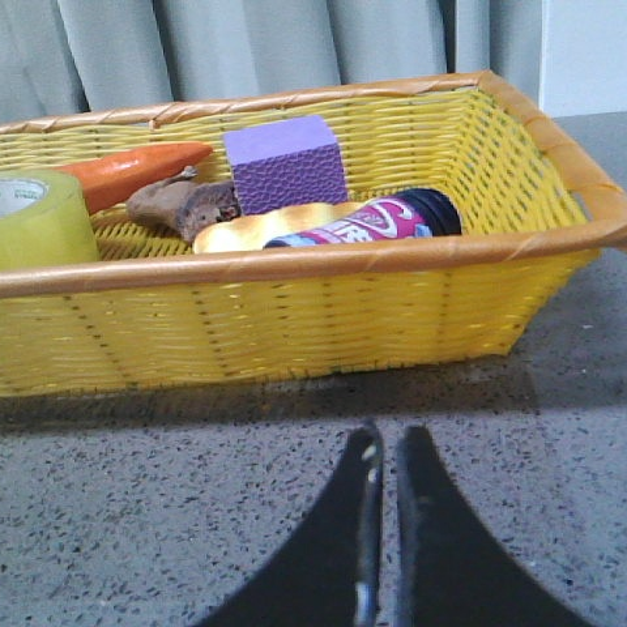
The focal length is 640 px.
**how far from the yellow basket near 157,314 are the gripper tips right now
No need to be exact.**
Around 5 in

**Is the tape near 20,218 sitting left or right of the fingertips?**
Left

